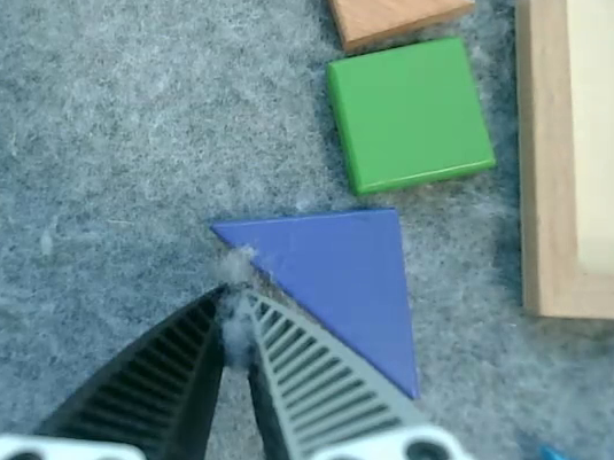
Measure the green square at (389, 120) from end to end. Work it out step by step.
True size ~ 3.5 cm
Endpoints: (340, 131), (479, 101)
Size in the image = sqrt((479 - 340)**2 + (131 - 101)**2) = 142 px
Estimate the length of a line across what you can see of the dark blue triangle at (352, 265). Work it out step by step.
True size ~ 3.2 cm
Endpoints: (311, 314), (397, 214)
Size in the image = sqrt((397 - 311)**2 + (314 - 214)**2) = 132 px
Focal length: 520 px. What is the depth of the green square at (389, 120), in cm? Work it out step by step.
Distance from the camera = focal length * true size / size in the image = 520 * 3.5 / 142 = 12.8 cm
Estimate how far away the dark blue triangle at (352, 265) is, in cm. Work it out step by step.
Distance from the camera = focal length * true size / size in the image = 520 * 3.2 / 132 = 12.6 cm
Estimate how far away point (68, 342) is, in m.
0.14
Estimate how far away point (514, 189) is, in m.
0.13
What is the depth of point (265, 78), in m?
0.14
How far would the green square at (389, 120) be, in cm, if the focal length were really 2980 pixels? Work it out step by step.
Distance from the camera = focal length * true size / size in the image = 2980 * 3.5 / 142 = 73.5 cm
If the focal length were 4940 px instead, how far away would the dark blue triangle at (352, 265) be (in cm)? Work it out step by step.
Distance from the camera = focal length * true size / size in the image = 4940 * 3.2 / 132 = 119.8 cm
